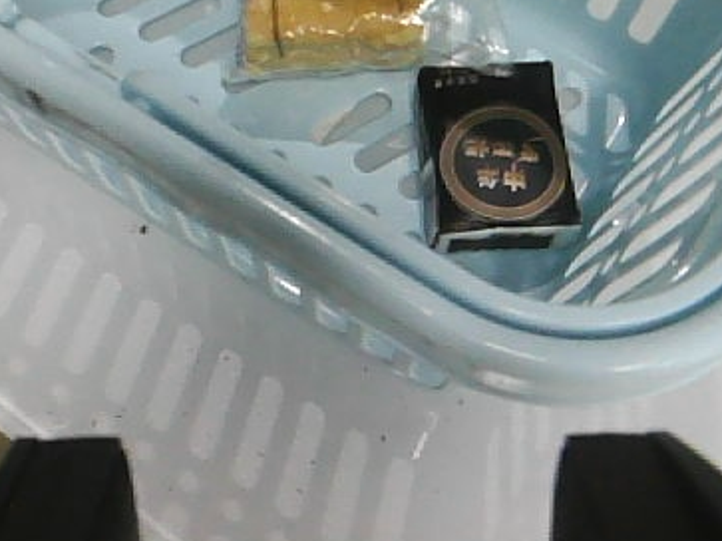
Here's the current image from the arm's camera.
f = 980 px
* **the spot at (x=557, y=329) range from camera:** 19.6cm
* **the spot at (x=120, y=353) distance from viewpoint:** 37.9cm
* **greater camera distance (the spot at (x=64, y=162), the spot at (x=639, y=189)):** the spot at (x=64, y=162)
